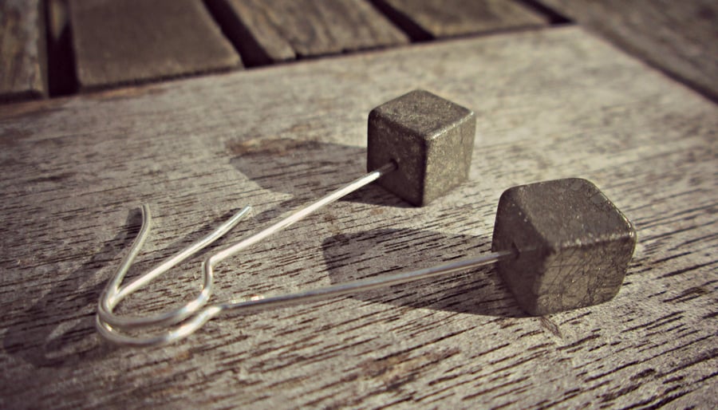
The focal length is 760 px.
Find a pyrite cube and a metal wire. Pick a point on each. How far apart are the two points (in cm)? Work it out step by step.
Pyrite cube: pixel (562, 245), depth ≈ 4.8 cm
Metal wire: pixel (198, 305), depth ≈ 4.9 cm
Gap across the image ≈ 2.4 cm
Depth gap = 4.9 − 4.8 = 0.1 cm
Distance = √(gap across the image² + depth gap²) = √(2.4² + 0.1²) = 2.4 cm
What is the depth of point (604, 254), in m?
0.049
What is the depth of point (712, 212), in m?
0.062
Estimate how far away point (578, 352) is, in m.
0.049
